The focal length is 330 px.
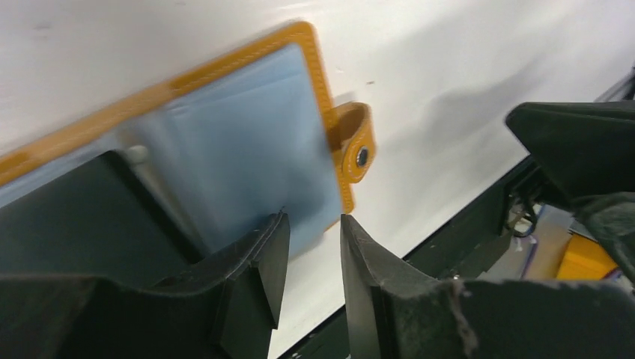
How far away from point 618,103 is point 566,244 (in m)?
0.638

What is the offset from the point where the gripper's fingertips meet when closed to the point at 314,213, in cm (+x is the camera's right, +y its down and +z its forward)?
(0.1, -0.1, 1.5)

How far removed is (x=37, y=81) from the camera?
87 mm

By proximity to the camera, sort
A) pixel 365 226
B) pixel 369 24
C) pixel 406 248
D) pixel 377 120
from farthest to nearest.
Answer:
pixel 406 248 > pixel 365 226 > pixel 377 120 > pixel 369 24

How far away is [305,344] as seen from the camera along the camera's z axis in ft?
0.705

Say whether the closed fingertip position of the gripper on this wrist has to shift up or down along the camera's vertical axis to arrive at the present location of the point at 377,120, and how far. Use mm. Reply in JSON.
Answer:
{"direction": "up", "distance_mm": 51}

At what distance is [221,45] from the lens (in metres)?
0.113

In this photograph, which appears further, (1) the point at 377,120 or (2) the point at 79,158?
(1) the point at 377,120

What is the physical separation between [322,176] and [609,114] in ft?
0.462

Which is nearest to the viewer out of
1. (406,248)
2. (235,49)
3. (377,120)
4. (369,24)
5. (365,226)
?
(235,49)

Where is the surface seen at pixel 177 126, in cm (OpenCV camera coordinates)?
(-4.8, -1.9, 10.9)

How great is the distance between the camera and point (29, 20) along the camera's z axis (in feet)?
0.269

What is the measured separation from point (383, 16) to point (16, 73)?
0.456ft

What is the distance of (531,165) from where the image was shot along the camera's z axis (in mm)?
351

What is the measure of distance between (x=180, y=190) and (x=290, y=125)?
5.0 cm

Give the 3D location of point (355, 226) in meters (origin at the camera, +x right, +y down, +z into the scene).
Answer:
(0.012, 0.016, 0.120)

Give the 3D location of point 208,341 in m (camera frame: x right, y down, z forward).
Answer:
(-0.021, 0.029, 0.058)

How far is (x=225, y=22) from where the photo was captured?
0.111 m

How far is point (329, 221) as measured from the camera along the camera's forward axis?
17.5 cm

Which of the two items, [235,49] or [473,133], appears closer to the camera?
[235,49]

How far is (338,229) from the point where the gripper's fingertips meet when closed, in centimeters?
4.7

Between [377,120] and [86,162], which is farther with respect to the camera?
[377,120]

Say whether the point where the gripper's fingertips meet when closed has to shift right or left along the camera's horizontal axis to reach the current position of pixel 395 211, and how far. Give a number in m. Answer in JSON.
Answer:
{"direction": "right", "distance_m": 0.055}

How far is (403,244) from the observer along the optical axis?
0.248m

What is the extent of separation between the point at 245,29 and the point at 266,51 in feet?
0.035

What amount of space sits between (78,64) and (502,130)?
11.76 inches

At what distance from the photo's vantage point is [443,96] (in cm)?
20.9
